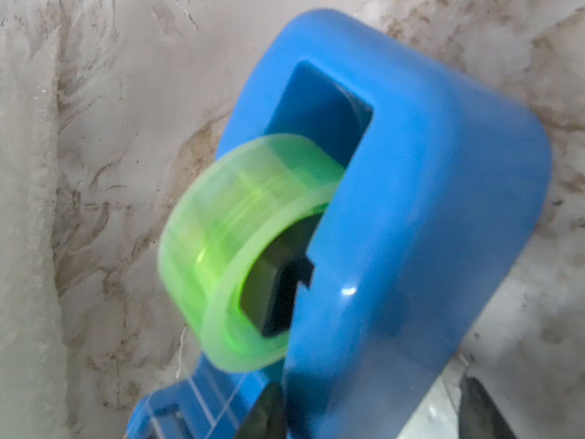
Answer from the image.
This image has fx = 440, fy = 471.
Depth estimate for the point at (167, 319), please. ~202 millimeters
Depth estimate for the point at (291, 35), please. ~88 millimeters
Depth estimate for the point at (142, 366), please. ~213 millimeters
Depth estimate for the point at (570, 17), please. ~92 millimeters
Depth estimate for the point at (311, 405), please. ~87 millimeters
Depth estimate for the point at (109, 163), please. ~251 millimeters
